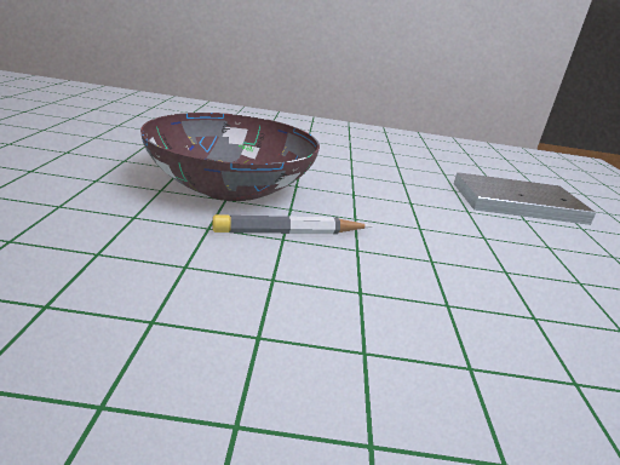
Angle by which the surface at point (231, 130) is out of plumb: 29°
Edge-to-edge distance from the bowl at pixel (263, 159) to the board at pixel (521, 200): 4.9in
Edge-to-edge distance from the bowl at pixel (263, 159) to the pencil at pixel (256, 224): 0.7in
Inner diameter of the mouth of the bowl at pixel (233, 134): 4.5in
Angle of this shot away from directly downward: 63°
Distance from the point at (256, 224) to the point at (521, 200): 8.2in
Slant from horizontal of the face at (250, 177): 66°
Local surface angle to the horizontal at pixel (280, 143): 56°
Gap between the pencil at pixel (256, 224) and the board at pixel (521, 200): 4.1in
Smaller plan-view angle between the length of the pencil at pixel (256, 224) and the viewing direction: 73°
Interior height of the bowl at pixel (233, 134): 1.1in
